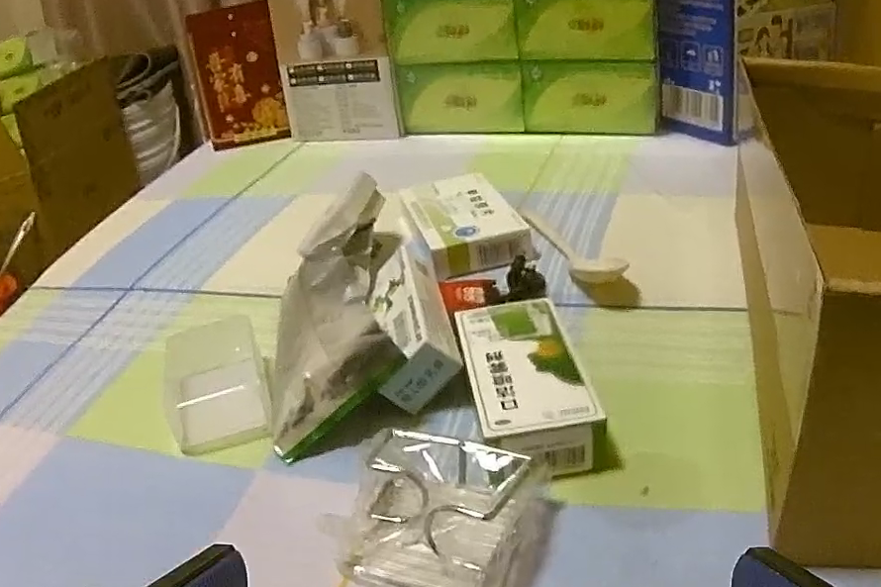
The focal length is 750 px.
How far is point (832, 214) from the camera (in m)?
0.510
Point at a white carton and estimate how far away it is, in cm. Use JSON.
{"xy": [538, 407], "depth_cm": 33.6}
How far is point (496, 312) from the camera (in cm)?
40.9
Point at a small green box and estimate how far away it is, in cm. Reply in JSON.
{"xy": [566, 94], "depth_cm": 69.3}
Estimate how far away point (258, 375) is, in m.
0.432
